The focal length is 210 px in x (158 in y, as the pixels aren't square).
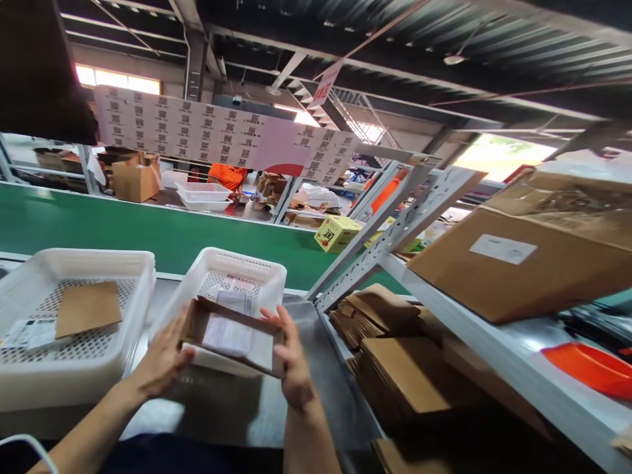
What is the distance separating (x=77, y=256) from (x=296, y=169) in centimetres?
72.4

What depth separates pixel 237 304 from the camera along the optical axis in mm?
648

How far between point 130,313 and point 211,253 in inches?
14.76

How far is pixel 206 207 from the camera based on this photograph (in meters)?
1.51

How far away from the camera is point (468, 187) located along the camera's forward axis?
673 millimetres

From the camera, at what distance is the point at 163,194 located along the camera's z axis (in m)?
2.02

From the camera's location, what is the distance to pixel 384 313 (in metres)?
0.88

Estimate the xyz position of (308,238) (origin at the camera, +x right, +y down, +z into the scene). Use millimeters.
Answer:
(-66, 12, 1649)

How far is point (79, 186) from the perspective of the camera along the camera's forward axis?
1.14m

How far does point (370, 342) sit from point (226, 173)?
1935 mm

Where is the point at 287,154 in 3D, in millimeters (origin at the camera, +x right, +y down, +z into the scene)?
(-70, -271, 523)

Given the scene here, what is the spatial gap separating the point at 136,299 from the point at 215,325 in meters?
0.29

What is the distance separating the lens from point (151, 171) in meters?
1.26

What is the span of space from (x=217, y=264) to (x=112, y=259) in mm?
351

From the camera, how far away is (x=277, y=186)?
2306 mm

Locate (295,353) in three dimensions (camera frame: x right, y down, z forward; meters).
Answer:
(-0.028, 0.206, 0.290)

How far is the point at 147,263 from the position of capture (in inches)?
19.62
